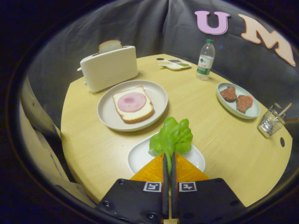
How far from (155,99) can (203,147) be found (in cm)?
19.8

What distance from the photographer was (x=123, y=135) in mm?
238

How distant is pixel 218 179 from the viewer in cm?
5.1

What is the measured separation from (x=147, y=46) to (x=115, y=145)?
90.3 centimetres

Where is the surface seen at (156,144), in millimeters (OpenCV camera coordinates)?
(10, 63, 164)

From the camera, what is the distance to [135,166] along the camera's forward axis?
17.9 centimetres

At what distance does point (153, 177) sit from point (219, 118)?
0.857 ft

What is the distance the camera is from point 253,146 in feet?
0.51

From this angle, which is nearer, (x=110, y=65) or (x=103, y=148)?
(x=103, y=148)

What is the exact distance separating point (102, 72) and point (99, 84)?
5.2 cm

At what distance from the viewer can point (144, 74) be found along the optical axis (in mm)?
437

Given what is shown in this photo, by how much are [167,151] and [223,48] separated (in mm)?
635

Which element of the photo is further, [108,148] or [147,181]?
[108,148]

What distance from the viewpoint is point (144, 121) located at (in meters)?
0.25

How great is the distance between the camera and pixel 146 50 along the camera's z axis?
76.1 cm

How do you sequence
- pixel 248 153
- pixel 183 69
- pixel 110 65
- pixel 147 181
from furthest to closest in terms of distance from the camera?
pixel 183 69, pixel 110 65, pixel 248 153, pixel 147 181

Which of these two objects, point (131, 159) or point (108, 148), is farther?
point (108, 148)

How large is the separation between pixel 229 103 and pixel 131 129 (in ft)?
1.08

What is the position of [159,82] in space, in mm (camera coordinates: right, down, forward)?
(35, -130, 379)

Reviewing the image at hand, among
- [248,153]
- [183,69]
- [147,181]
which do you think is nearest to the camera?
[147,181]

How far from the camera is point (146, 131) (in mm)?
239

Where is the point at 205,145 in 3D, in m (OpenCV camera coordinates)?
(0.124, 0.088, 0.194)

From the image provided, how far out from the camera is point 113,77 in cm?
34.7
